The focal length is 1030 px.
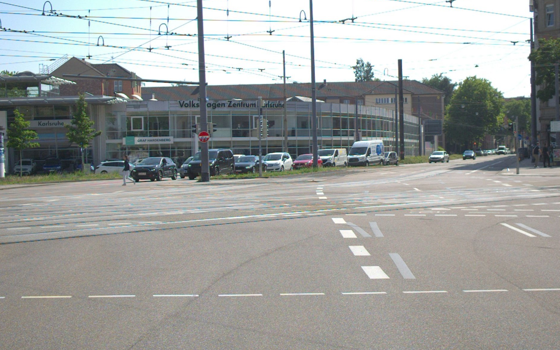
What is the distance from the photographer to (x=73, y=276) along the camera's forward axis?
13.2 m

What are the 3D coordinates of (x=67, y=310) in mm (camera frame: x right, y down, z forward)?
(-2126, 1347, 10278)

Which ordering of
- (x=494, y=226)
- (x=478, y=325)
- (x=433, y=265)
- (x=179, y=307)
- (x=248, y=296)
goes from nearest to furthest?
(x=478, y=325) < (x=179, y=307) < (x=248, y=296) < (x=433, y=265) < (x=494, y=226)

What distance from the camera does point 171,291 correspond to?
1179cm

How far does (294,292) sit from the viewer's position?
38.6 ft

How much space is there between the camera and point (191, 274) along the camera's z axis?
1353cm

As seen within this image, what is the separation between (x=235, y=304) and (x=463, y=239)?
859cm

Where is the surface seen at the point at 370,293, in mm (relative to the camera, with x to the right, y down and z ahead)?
(1024, 1331, 11596)

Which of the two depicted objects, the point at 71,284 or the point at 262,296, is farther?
the point at 71,284

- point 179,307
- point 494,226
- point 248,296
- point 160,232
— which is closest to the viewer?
point 179,307

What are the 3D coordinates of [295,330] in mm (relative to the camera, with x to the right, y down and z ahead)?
(140, 1364, 9083)

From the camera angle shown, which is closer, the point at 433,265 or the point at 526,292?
the point at 526,292

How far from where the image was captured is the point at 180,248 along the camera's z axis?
16.9 metres

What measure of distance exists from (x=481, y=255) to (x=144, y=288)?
19.7ft

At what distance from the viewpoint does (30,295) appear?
1137 centimetres

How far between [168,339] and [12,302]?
9.59 feet

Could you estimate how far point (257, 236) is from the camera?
1899 centimetres

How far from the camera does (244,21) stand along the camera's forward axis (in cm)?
3019

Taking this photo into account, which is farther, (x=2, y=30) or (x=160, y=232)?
(x=2, y=30)

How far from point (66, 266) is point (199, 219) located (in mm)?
9032

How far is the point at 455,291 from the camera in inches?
464

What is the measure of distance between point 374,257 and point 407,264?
40.7 inches

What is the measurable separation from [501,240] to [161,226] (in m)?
6.98
